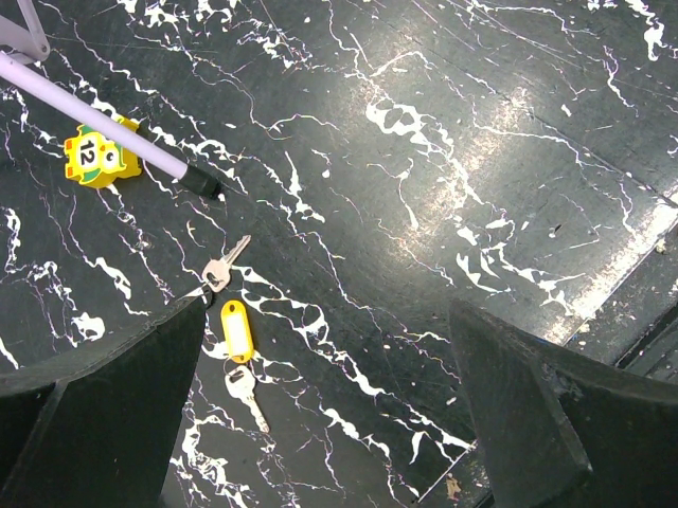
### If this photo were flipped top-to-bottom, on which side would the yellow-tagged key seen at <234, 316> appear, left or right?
Left.

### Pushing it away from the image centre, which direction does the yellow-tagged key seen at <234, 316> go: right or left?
Left.

